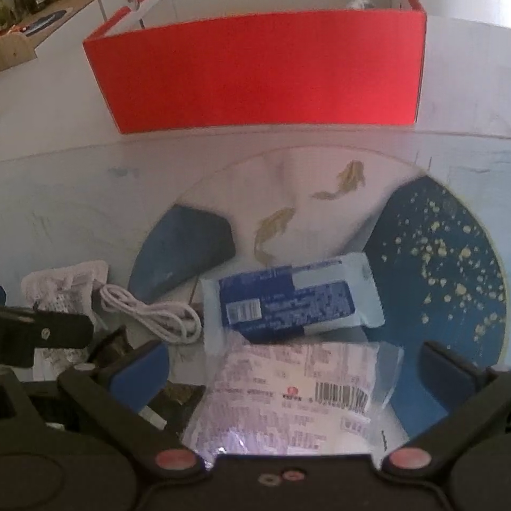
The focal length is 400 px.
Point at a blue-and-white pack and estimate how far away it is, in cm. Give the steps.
Location: (281, 303)
Endpoints: (204, 316), (376, 288)
Size in the image = √((376 − 204)² + (316 − 288)²) = 174 px
Real size ≈ 9.9 cm
Distance = focal length × real size / size in the image = 400 × 9.9 / 174 = 22.8 cm
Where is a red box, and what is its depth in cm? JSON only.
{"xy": [251, 41], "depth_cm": 26.6}
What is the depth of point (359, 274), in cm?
22.7
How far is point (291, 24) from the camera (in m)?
0.252
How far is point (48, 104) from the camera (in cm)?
43.5
